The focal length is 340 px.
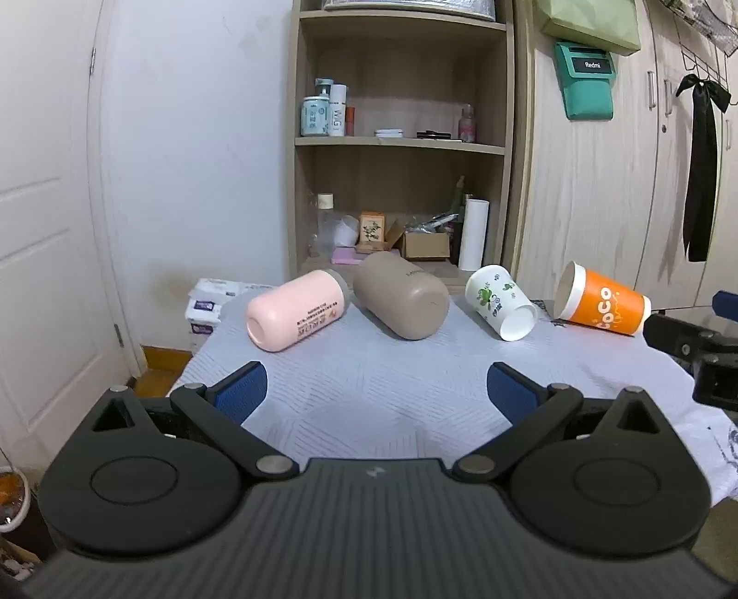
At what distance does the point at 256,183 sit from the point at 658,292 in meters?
1.294

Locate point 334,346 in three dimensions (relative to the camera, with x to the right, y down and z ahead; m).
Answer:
(-0.040, 0.064, 0.359)

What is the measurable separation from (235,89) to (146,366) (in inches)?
49.29

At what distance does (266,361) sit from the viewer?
1.076 feet

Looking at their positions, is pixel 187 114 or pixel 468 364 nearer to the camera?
pixel 468 364

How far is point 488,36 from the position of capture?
62.0 cm

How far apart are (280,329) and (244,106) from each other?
3.091ft

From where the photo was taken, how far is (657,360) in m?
0.326

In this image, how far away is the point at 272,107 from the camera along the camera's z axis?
956 millimetres

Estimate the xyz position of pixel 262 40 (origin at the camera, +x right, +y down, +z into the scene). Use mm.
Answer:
(-357, -797, 867)

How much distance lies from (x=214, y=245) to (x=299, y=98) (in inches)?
26.36

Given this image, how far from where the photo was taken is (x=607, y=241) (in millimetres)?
682

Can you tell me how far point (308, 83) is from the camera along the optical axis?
0.723m

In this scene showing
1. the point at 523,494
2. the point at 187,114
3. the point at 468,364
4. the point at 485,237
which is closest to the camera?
the point at 523,494

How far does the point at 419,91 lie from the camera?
874mm

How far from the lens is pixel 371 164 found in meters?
0.958

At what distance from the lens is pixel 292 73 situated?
622mm

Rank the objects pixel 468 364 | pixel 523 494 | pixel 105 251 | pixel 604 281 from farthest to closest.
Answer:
pixel 105 251 > pixel 604 281 > pixel 468 364 > pixel 523 494

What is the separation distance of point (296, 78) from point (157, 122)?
2.284 ft

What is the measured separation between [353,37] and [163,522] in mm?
971

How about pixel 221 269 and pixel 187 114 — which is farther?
pixel 221 269

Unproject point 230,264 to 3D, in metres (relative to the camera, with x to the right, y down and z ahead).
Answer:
(-0.506, -0.076, 1.162)

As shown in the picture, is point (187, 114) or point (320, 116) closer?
point (320, 116)
